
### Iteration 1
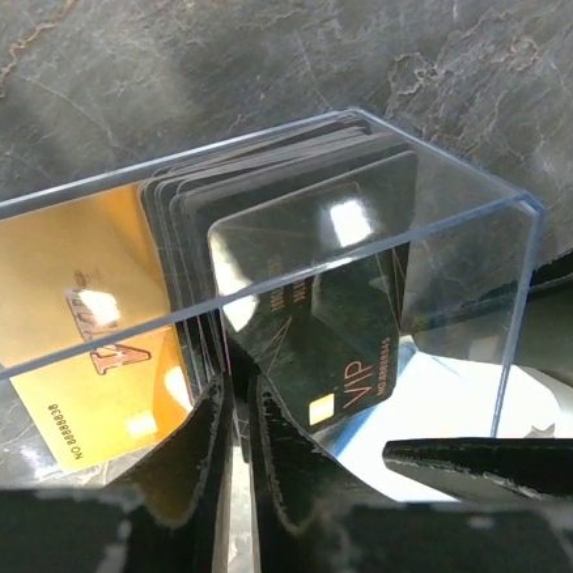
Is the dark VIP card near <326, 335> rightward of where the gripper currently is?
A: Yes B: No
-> A

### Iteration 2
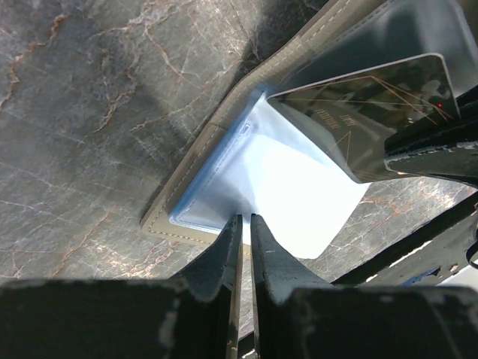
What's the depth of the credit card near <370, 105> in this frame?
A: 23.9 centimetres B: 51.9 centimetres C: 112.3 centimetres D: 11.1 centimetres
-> D
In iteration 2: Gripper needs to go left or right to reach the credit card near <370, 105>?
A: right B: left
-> A
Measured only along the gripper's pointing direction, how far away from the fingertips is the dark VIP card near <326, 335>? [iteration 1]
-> 1.2 centimetres
